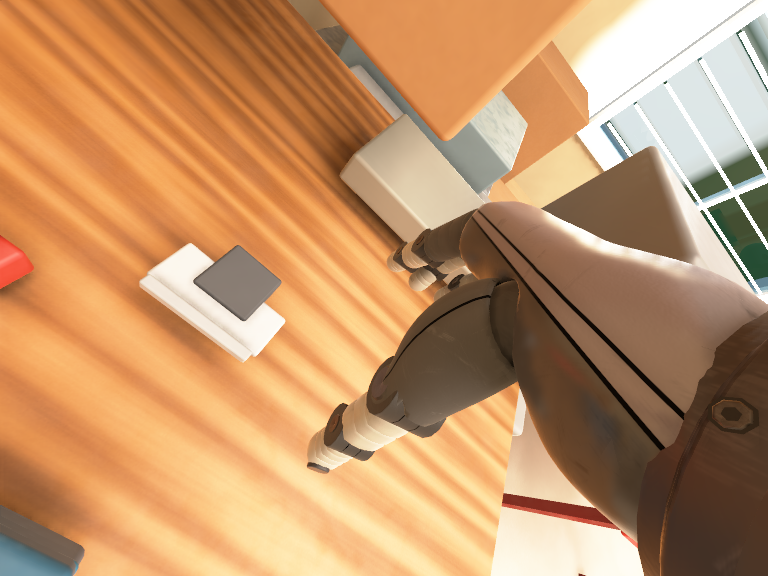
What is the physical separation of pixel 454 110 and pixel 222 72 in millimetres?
368

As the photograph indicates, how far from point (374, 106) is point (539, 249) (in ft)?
2.096

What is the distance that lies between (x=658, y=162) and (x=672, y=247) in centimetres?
18.9

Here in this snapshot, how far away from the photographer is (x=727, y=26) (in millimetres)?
1518

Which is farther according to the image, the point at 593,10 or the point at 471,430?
the point at 593,10

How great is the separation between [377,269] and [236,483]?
297mm

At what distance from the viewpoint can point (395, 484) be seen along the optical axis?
1.149 feet

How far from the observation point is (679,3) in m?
1.568

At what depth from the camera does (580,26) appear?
1.765 m

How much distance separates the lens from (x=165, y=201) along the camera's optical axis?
31.8 centimetres

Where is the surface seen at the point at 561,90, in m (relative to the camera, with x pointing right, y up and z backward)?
(0.780, 0.868, -1.349)

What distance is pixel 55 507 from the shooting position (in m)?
0.207

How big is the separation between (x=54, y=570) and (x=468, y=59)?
1.246ft

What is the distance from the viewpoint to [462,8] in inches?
7.76

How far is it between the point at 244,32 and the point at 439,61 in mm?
427

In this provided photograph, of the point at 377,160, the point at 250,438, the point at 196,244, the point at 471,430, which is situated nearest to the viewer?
the point at 250,438

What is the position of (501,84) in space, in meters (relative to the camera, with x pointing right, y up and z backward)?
(0.083, 0.144, -0.217)

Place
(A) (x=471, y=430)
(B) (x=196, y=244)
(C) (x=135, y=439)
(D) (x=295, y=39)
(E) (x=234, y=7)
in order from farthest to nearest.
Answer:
(D) (x=295, y=39) → (E) (x=234, y=7) → (A) (x=471, y=430) → (B) (x=196, y=244) → (C) (x=135, y=439)

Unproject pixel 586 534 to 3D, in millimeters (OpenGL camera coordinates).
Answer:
(1095, -1333, -1659)

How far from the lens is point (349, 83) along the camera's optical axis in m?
0.586

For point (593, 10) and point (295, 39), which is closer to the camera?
point (295, 39)

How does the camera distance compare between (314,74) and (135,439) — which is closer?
(135,439)

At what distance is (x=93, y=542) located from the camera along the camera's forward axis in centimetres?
21.1
